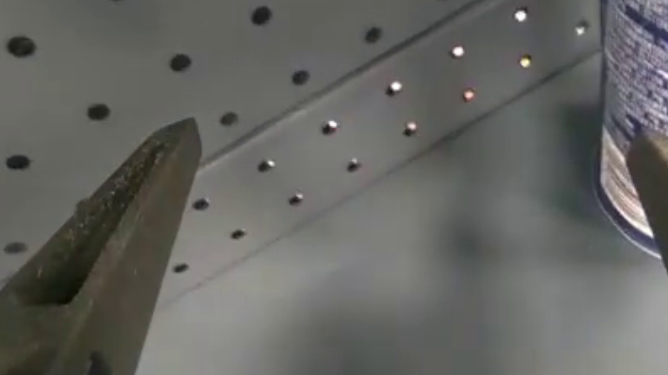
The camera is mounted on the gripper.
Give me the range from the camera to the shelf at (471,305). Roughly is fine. 17 cm or so.
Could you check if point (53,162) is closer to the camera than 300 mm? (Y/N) Y
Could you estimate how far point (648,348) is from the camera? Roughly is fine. Depth: 15 cm.
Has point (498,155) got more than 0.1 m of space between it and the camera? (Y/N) Y
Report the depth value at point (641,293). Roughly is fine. I'd say 16 cm.
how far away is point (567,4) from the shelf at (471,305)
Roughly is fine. 11 cm
